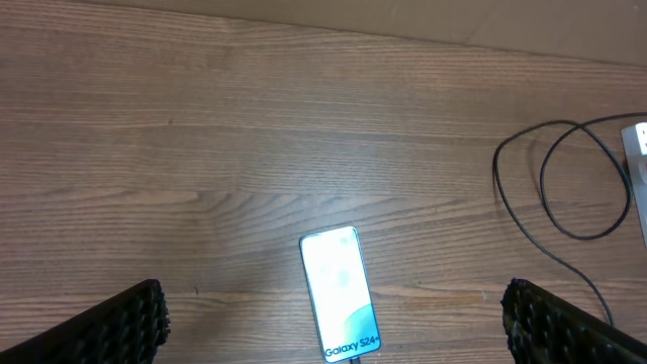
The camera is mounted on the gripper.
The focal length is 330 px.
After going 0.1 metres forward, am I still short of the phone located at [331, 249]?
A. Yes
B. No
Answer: A
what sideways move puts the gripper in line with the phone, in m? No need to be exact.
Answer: Right: 0.01 metres.
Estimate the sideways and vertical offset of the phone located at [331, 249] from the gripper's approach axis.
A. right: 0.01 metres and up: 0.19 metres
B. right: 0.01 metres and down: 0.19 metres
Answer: B
